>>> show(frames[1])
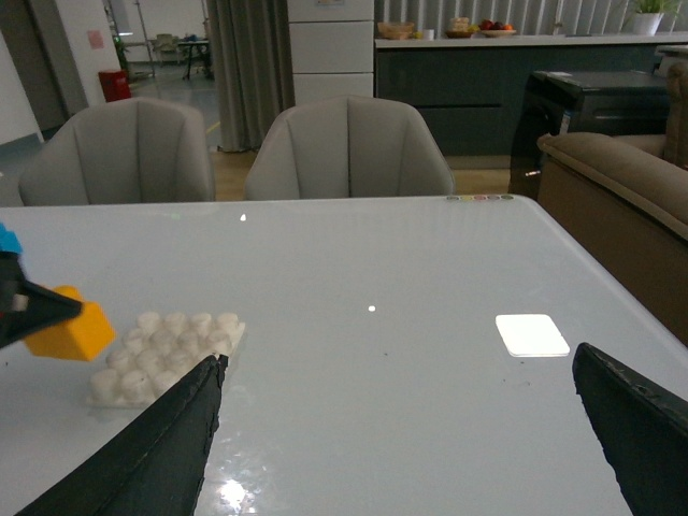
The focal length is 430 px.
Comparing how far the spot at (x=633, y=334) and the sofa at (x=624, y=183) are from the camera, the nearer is the spot at (x=633, y=334).
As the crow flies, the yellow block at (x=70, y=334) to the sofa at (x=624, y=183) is 122.0 centimetres.
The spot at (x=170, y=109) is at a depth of 95.7 centimetres.
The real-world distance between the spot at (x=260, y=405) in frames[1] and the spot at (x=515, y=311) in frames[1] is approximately 34.1 centimetres.
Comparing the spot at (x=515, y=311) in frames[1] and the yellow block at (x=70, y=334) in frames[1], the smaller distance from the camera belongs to the yellow block at (x=70, y=334) in frames[1].
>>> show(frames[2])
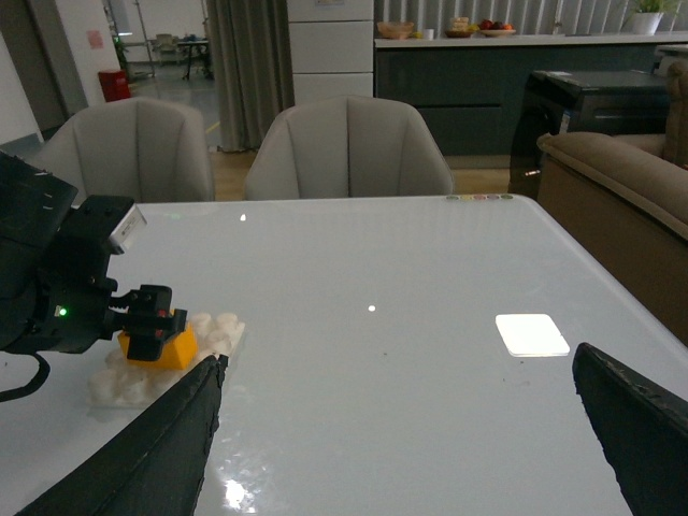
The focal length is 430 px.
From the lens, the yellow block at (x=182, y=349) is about 42.6 centimetres away.
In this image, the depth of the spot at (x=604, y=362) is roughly 8.7 centimetres.
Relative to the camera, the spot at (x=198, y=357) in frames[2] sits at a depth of 44.5 centimetres.
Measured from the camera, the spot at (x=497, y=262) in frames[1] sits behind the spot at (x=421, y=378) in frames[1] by 20.7 centimetres.
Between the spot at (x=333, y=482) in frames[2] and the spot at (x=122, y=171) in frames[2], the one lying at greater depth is the spot at (x=122, y=171) in frames[2].
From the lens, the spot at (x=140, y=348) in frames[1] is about 46.0 centimetres away.
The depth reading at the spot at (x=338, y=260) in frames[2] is 67.9 centimetres.
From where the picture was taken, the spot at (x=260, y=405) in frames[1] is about 42.7 centimetres away.
